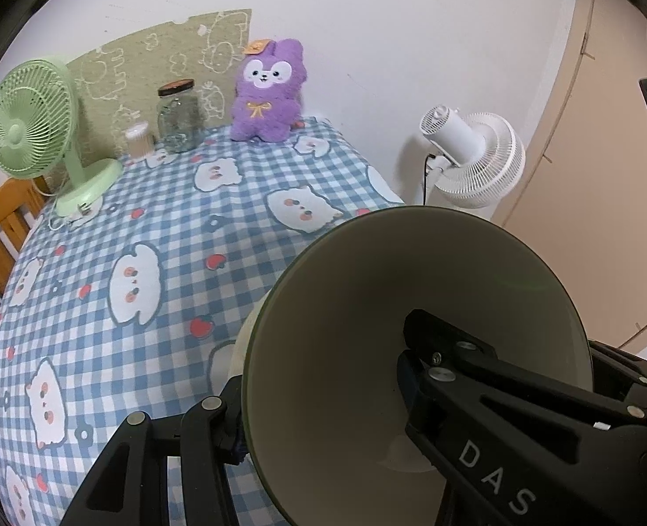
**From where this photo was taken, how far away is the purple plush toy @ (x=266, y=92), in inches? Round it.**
Around 16 in

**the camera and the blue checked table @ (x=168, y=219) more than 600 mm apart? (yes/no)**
No

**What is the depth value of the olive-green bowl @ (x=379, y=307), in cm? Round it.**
Around 11 cm

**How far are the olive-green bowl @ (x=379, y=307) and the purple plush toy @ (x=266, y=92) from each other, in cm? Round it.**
Around 47 cm

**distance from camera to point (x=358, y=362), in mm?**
Around 110 mm

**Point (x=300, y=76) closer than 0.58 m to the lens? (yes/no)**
Yes

